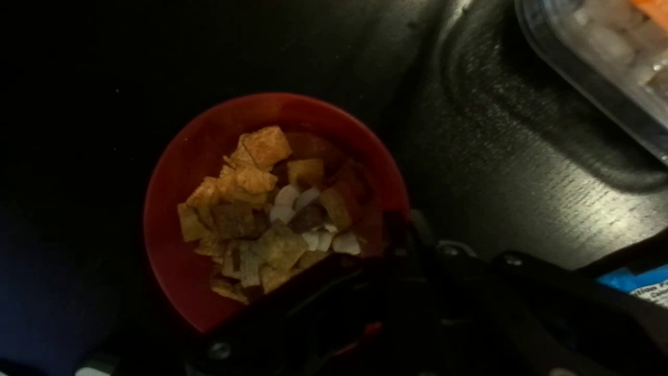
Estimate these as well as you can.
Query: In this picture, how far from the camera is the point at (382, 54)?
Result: 7.6 in
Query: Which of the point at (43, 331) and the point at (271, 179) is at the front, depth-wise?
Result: the point at (271, 179)
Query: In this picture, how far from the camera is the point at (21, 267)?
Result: 9.4 in
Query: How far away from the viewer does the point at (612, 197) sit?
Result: 8.0 in
